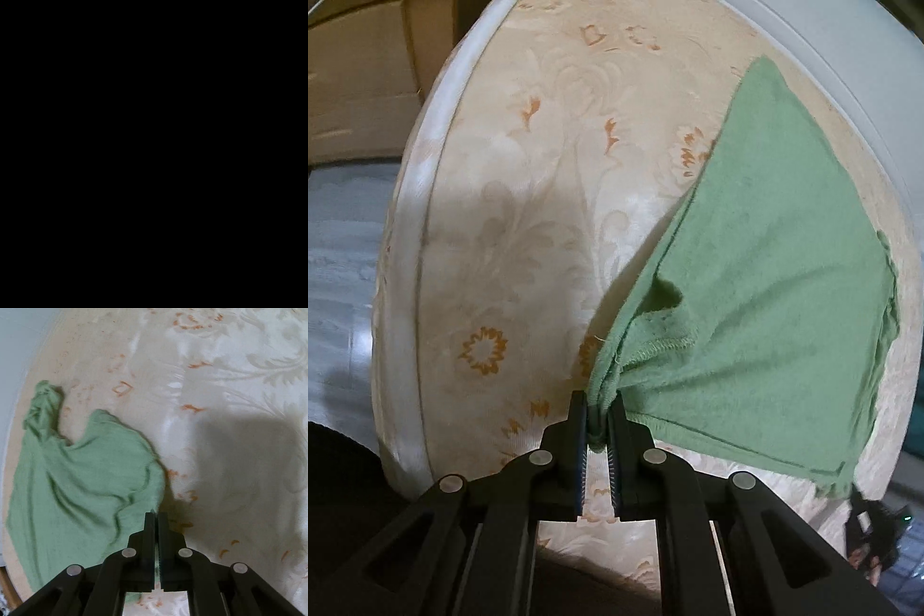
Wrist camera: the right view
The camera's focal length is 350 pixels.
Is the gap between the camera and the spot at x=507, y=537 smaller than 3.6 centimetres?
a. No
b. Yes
a.
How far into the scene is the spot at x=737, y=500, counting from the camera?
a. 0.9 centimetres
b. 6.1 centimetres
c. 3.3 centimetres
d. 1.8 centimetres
b.
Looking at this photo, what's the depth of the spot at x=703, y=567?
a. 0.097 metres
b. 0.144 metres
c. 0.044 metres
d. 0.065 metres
c.
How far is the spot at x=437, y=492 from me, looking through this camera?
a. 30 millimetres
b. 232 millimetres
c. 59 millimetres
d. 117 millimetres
c.
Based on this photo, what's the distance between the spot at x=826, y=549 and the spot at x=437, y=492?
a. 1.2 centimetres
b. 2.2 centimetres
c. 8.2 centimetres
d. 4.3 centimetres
c.
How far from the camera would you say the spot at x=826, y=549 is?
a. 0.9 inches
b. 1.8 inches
b.
